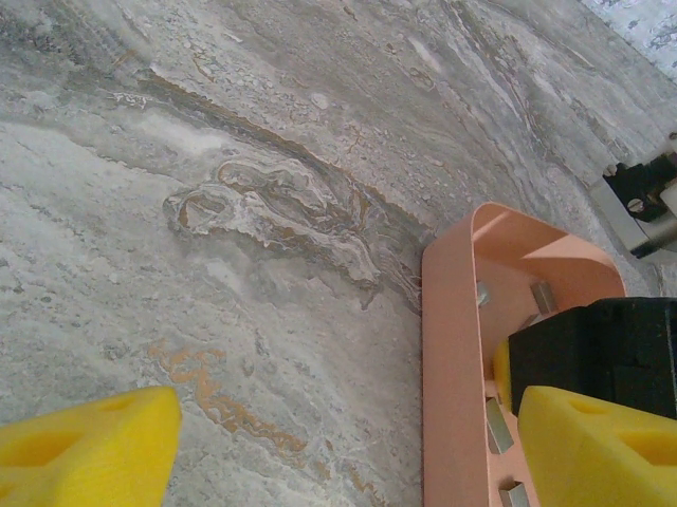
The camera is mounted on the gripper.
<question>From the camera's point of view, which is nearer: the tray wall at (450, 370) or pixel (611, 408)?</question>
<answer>Pixel (611, 408)</answer>
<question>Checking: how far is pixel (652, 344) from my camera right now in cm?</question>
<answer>Around 14.2 cm</answer>
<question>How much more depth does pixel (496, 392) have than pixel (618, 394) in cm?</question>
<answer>Around 7.3 cm</answer>
